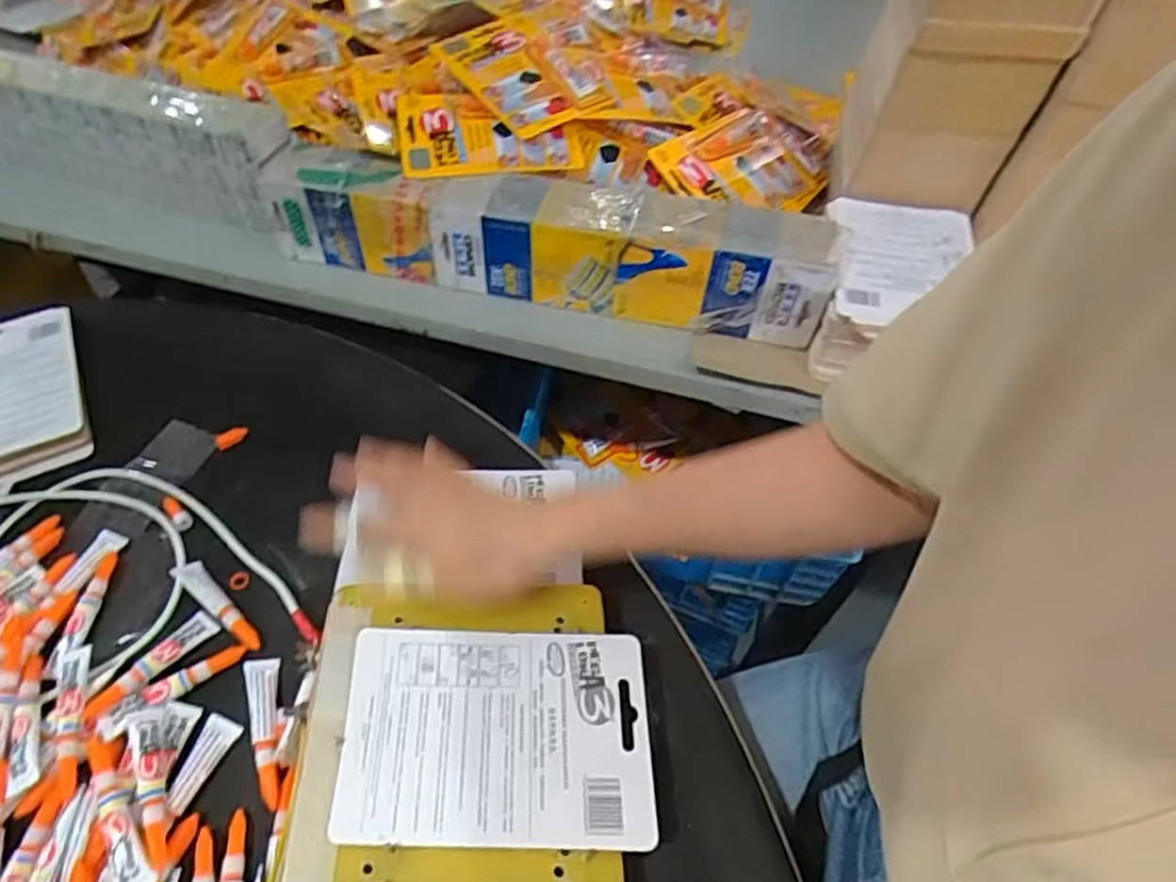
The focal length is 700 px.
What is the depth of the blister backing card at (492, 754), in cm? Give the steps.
Edges: (340, 746), (652, 754)
Actual size ≈ 16.9 cm
Apparent size = √((652 − 340)² + (754 − 746)²) = 312 px
Distance = focal length × actual size ÷ apparent size = 700 × 16.9 ÷ 312 = 37.9 cm
